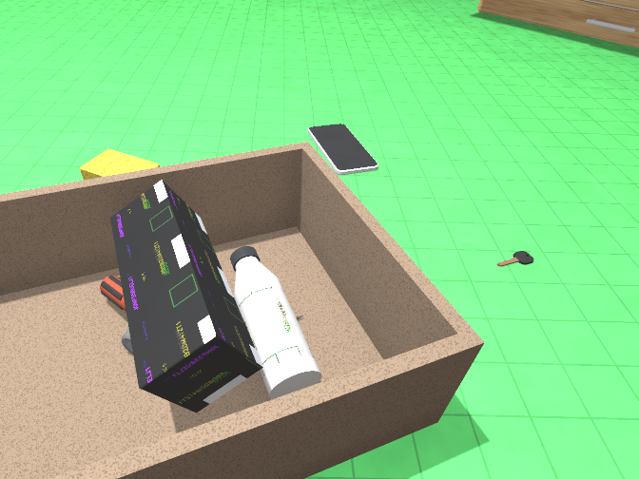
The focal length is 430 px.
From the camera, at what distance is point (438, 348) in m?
0.310

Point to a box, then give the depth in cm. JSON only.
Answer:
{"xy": [179, 303], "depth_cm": 31.3}

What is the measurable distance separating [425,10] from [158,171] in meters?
1.337

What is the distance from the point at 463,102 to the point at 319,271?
0.601m

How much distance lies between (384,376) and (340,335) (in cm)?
16.5

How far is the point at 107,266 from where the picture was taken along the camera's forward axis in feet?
1.579

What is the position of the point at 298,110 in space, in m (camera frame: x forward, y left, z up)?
(0.844, 0.043, 0.251)

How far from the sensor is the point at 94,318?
43.3 cm

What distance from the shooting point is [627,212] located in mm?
673

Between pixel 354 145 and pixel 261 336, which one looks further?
pixel 354 145

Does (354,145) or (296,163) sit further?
(354,145)

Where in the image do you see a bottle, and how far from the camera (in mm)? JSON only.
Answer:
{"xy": [272, 326], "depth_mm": 386}

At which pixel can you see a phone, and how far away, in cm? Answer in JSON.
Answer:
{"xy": [342, 149], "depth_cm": 72.8}

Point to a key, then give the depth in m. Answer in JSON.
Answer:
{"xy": [519, 258], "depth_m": 0.568}

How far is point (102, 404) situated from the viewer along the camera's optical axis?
1.207ft

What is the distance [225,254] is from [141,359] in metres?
0.236

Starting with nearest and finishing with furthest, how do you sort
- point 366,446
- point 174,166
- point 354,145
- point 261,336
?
point 366,446, point 261,336, point 174,166, point 354,145

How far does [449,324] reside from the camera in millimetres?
328

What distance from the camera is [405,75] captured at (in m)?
1.021

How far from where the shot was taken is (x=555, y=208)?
26.19 inches

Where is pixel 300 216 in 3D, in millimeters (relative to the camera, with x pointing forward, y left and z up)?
(553, 25, 30)
